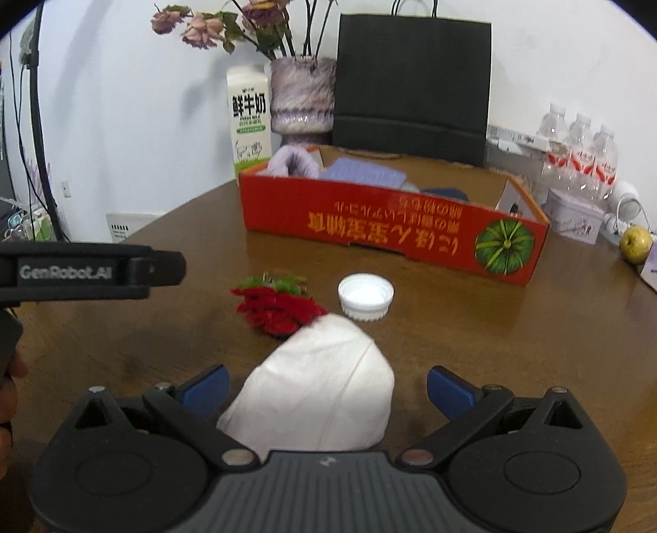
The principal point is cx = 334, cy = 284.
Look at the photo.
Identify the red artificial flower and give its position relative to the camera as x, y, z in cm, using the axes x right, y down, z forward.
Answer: (-3.0, 1.0, 18.4)
